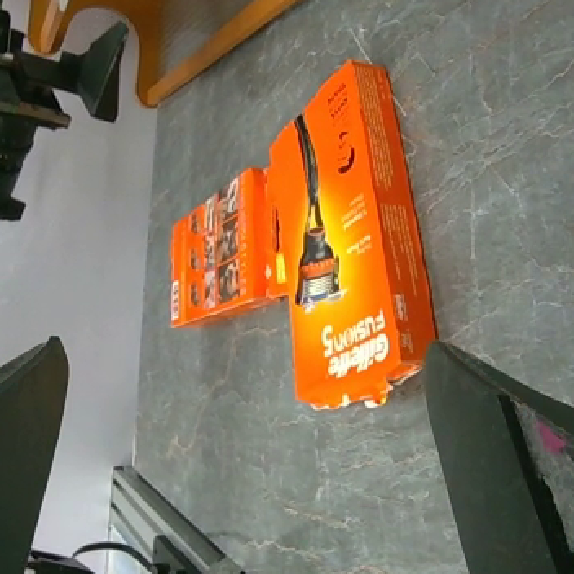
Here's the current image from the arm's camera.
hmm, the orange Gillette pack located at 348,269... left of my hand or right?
Hmm, right.
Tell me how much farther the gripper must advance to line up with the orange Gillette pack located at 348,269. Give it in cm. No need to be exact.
14 centimeters.
